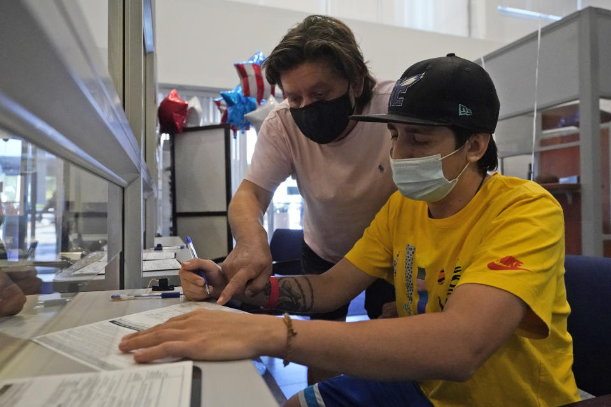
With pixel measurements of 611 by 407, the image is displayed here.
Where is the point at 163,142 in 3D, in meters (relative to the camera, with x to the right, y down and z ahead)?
(-1.39, -0.60, 4.12)

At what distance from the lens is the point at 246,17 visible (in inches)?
185

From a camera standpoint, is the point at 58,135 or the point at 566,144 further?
the point at 566,144

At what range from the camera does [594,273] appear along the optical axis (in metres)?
0.88

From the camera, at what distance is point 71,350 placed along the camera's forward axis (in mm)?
543

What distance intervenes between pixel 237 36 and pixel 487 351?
15.2 ft

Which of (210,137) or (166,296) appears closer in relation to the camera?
(166,296)

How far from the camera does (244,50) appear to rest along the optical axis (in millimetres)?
4660

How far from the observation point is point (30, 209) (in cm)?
68

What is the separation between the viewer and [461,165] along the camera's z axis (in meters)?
0.88

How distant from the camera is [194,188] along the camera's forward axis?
3479 mm

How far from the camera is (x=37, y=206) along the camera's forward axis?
714 mm

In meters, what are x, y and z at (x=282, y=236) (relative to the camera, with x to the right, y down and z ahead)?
(-0.17, 0.25, 3.14)

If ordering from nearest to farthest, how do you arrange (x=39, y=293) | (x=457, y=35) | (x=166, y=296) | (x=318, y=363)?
1. (x=318, y=363)
2. (x=39, y=293)
3. (x=166, y=296)
4. (x=457, y=35)

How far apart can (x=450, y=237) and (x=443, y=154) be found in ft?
0.57

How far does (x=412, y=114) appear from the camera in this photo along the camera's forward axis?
84 centimetres

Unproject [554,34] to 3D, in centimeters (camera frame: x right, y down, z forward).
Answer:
(159, -108, 269)

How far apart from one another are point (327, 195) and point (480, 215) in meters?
0.57

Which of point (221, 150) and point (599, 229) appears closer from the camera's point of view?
point (599, 229)

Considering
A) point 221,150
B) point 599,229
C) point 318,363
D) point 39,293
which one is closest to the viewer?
point 318,363

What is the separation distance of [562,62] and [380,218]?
2280 mm

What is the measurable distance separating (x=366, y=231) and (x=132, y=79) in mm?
1026

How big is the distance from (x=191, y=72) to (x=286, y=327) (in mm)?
4349
